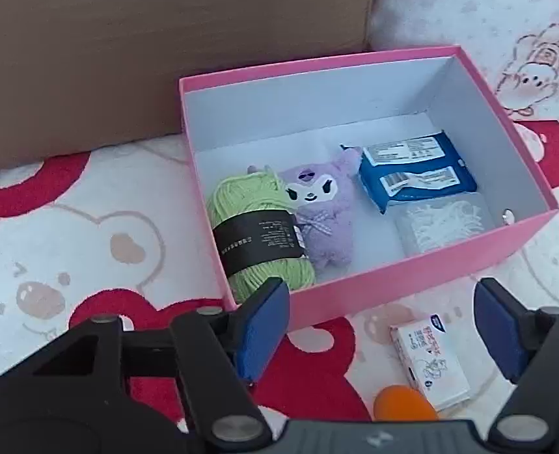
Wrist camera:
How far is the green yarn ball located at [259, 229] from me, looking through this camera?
0.376m
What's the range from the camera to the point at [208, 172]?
0.484m
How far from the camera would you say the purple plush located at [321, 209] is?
0.432m
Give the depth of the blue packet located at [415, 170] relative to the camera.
0.481m
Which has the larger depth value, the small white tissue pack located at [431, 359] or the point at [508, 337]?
the small white tissue pack located at [431, 359]
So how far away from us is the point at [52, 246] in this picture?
0.432m
